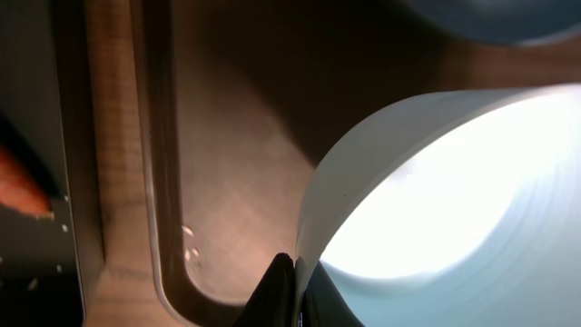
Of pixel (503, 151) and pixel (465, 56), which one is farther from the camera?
Pixel (465, 56)
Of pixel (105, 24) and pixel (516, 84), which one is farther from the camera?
Pixel (516, 84)
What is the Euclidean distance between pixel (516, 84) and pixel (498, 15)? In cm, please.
5.8 cm
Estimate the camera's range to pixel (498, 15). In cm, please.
16.0 cm
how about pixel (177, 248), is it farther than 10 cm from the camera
Yes
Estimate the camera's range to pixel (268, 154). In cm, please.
17.4 cm
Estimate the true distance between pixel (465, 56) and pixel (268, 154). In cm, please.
13.6 cm
